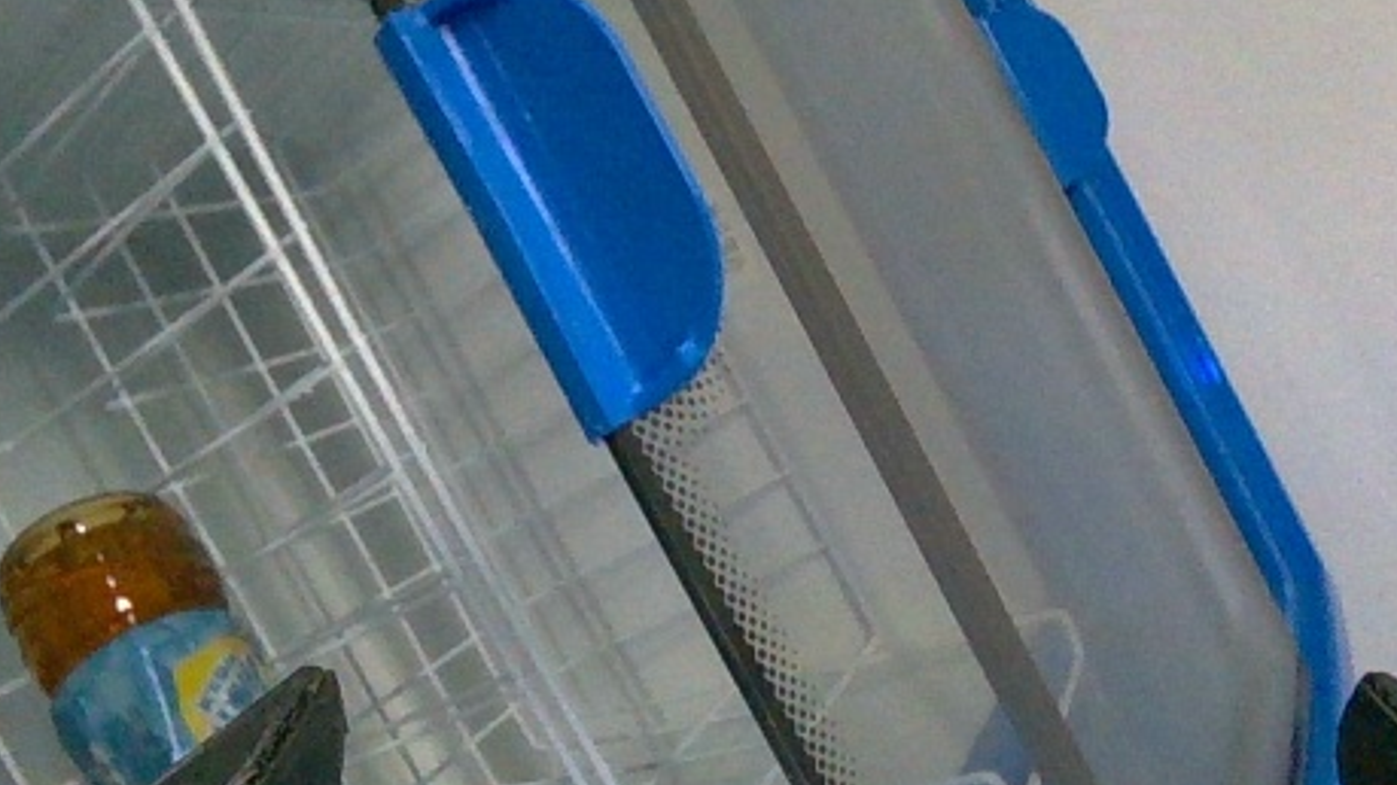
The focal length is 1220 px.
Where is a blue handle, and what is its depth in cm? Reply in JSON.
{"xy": [564, 202], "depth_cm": 20.3}
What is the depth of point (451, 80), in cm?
20.2
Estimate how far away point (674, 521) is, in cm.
21.0
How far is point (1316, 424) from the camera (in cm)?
55.7
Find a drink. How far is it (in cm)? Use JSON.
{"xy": [135, 692], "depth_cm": 36.5}
